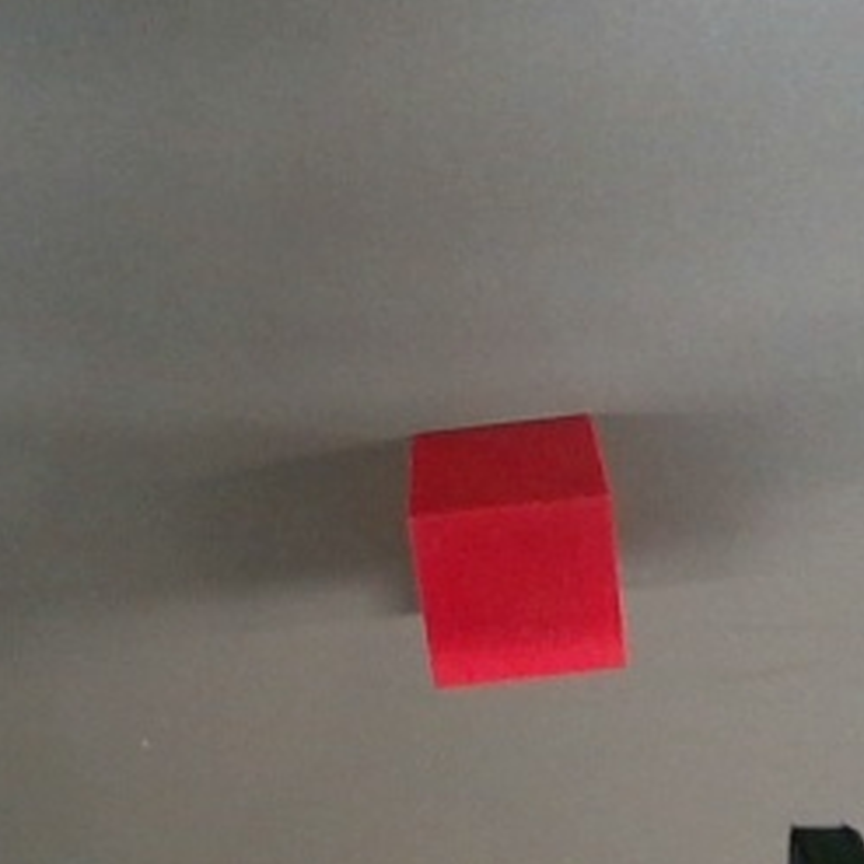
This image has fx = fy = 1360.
Q1. What width must the gripper clear to close on the red cube @ [515, 547]? In inches, please.
A1. Maybe 1.4 inches.

Q2. The red cube @ [515, 547] is how far from the camera? In inches, please.
A2. It's roughly 9.3 inches from the lens.

